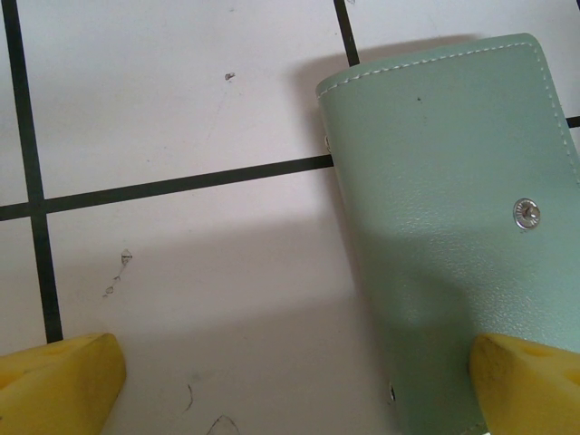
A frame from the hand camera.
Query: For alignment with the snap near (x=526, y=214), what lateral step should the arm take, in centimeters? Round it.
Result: 6 centimeters right
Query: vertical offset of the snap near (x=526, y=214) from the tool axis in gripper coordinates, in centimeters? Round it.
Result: 3 centimeters up
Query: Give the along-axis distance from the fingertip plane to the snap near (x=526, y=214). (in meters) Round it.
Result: 0.02 meters
